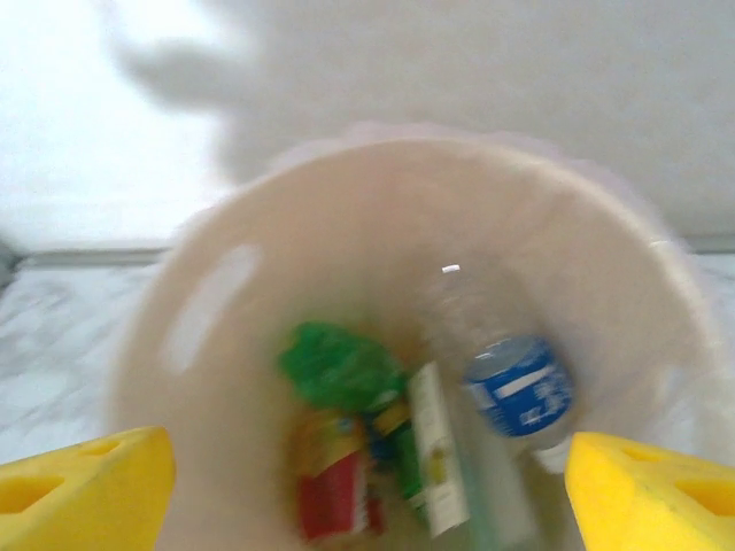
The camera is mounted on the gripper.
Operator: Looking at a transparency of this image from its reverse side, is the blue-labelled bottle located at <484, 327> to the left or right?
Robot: left
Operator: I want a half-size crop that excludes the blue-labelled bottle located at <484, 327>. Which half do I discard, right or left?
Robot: right
